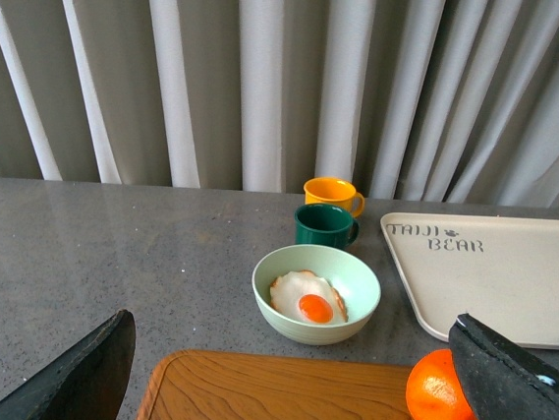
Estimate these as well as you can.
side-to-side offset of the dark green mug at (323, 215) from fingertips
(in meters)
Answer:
Approximately 0.086 m to the right.
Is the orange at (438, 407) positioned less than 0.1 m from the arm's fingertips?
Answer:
No
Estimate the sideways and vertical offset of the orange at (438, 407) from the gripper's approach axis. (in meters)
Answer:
The gripper should go 0.125 m to the right and 0.175 m down.
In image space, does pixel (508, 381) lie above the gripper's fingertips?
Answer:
No.
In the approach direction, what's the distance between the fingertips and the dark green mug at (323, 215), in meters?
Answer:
About 0.396 m along the axis.
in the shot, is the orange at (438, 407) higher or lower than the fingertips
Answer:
The orange at (438, 407) is lower in the shot.
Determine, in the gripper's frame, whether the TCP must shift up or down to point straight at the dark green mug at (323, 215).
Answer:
Move the gripper down.
